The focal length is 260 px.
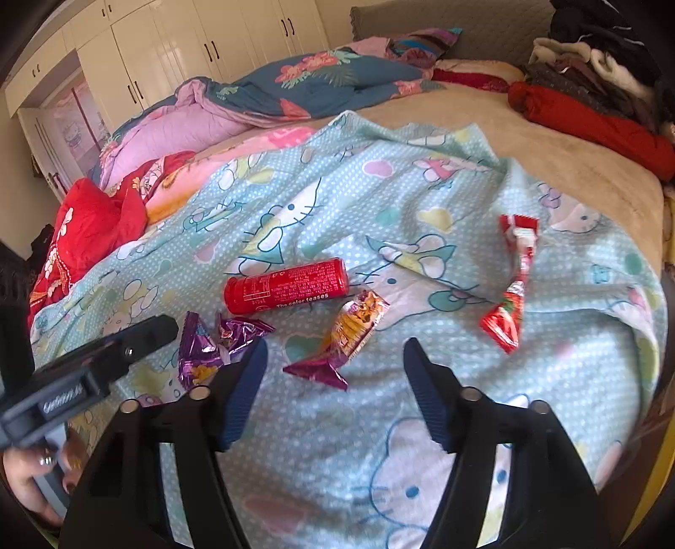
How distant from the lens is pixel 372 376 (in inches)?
5.69

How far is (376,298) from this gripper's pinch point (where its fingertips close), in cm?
5.7

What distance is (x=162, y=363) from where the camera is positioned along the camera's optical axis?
18.7 cm

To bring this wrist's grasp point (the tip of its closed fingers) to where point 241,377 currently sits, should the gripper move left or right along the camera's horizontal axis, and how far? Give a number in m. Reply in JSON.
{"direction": "left", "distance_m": 0.035}

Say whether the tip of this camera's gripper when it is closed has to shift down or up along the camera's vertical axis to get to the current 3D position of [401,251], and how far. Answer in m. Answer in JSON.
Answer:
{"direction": "up", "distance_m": 0.057}

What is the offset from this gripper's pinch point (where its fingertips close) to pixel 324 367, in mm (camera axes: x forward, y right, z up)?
(-2, -7, -10)

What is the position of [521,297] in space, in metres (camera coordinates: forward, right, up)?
(0.125, 0.111, -0.012)

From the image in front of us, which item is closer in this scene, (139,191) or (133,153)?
(139,191)

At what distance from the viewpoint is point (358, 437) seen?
12.1cm

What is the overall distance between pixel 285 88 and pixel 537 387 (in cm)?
87.9

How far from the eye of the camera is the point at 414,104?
1.926 ft

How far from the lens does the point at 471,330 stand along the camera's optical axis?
0.482ft

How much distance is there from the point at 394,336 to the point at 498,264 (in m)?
0.094

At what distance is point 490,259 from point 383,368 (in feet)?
0.371

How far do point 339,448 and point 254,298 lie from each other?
11.7 centimetres

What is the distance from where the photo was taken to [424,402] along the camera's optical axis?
0.275 feet

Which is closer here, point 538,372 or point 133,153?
point 538,372

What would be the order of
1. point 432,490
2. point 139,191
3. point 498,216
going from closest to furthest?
point 432,490 → point 498,216 → point 139,191

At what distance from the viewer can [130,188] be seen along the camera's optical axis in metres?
0.375

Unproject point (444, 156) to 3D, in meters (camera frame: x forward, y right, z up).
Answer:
(0.284, 0.139, 0.153)

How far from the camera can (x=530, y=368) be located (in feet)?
0.371

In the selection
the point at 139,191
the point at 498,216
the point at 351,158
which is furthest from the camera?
the point at 139,191

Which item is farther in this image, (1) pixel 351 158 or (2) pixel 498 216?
(1) pixel 351 158

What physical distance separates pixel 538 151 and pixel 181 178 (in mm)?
623

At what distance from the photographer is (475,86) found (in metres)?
0.711

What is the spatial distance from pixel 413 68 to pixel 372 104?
340 millimetres

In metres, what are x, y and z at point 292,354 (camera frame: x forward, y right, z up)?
(0.169, -0.030, -0.052)
